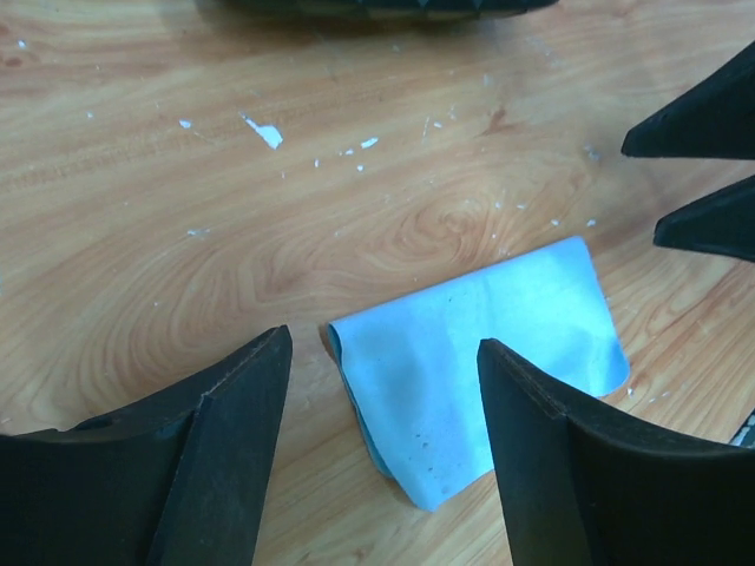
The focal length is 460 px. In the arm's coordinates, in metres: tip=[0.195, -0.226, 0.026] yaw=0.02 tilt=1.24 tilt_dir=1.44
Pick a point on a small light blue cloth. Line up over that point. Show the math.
Small light blue cloth: pixel (407, 350)
Spot straight below the gripper: (361, 353)
Error right in the picture ≈ 0.018 m
Error up in the picture ≈ 0.004 m
Picture right, in the arm's axes = (cos(yaw), sin(yaw)) = (cos(0.02), sin(0.02)) = (1.000, 0.020)
Picture up, in the arm's axes = (-sin(yaw), cos(yaw)) = (-0.020, 1.000)
Move = error right × picture right + error up × picture up = 0.018 × (1.000, 0.020) + 0.004 × (-0.020, 1.000) = (0.018, 0.004) m
Goal = tip + move = (0.195, -0.226) + (0.018, 0.004) = (0.213, -0.222) m
Distance to move = √(0.018² + 0.004²) = 0.018 m
Lined up before the move (within 0.02 m)? 0.018 < 0.02, so yes
